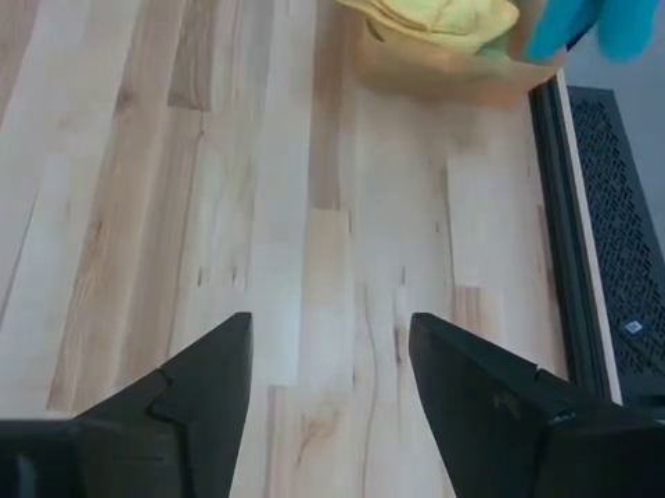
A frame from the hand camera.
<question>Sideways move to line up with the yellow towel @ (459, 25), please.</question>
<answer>136 millimeters right</answer>
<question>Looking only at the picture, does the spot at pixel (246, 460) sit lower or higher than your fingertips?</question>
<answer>lower</answer>
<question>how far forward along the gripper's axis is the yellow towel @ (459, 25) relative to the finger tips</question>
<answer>roughly 336 millimeters</answer>
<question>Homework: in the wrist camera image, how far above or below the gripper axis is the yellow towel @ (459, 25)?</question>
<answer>104 millimeters up</answer>
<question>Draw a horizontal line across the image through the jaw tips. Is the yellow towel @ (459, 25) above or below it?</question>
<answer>above</answer>
